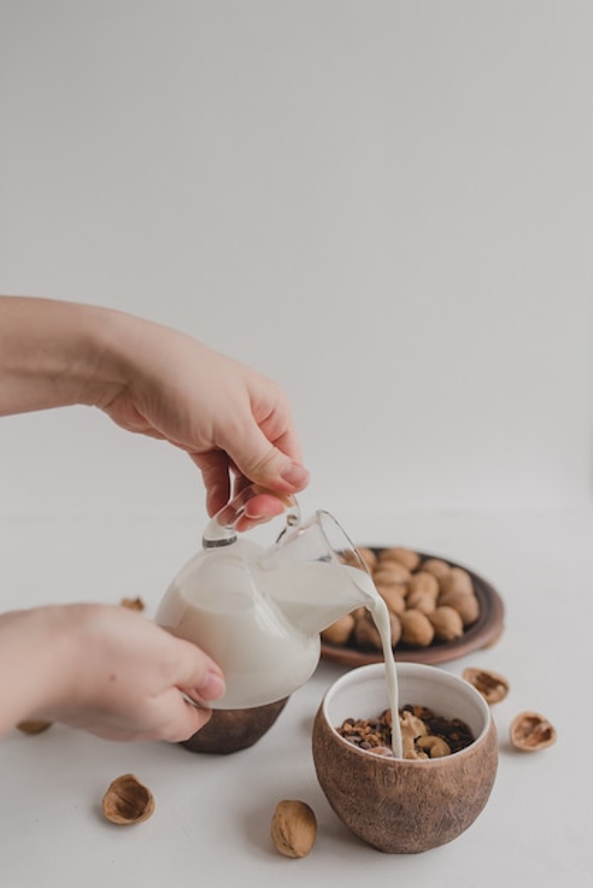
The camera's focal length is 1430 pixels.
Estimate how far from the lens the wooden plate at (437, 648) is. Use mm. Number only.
1209

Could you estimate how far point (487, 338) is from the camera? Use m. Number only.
1.696

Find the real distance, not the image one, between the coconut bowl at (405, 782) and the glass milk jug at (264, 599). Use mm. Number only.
152

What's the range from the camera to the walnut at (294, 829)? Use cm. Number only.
99.6

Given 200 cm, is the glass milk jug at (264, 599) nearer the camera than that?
yes

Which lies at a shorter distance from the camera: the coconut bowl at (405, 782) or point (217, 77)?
coconut bowl at (405, 782)

